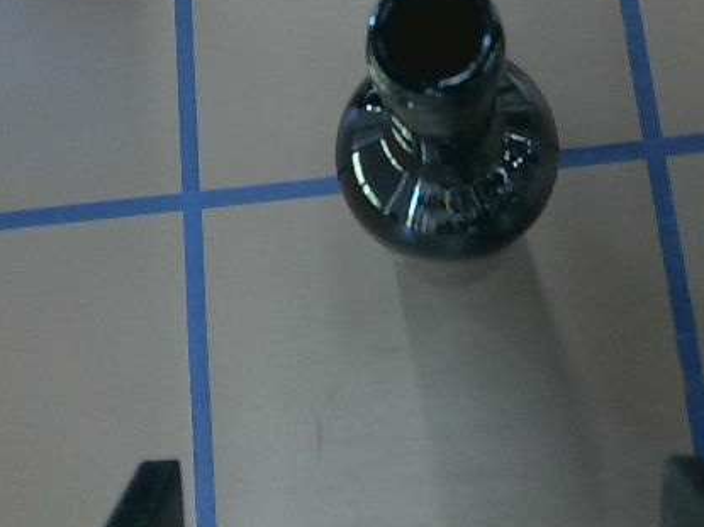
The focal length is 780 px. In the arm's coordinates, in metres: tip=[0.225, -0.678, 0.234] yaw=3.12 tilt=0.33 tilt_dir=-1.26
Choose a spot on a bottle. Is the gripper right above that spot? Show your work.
Bottle: pixel (446, 141)
Spot straight below the gripper: (435, 405)
Gap right in the picture ≈ 0.009 m
Gap up in the picture ≈ 0.076 m
Picture right, in the arm's axes = (cos(yaw), sin(yaw)) = (cos(3.12), sin(3.12)) = (-1.000, 0.022)
Picture up, in the arm's axes = (-sin(yaw), cos(yaw)) = (-0.022, -1.000)
Move = gap right × picture right + gap up × picture up = 0.009 × (-1.000, 0.022) + 0.076 × (-0.022, -1.000) = (-0.011, -0.076) m
New position = tip + move = (0.225, -0.678) + (-0.011, -0.076) = (0.214, -0.754) m
Distance to move = √((-0.011)² + (-0.076)²) = 0.077 m
Lined up (within 0.02 m)? 0.077 ≥ 0.02, so no
